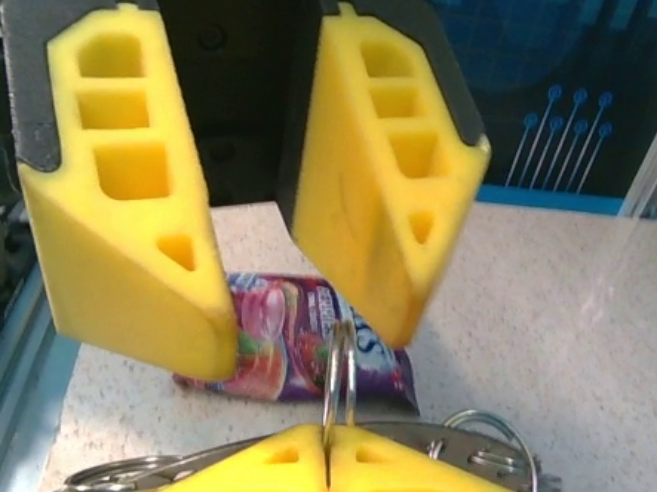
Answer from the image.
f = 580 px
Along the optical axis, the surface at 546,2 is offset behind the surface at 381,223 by 0.57 metres.
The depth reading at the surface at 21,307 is 0.41 metres.
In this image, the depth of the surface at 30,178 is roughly 0.08 metres.
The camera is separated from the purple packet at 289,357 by 0.39 metres.
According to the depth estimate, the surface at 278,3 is 0.13 metres from the camera.
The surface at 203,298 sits 0.08 metres from the camera.
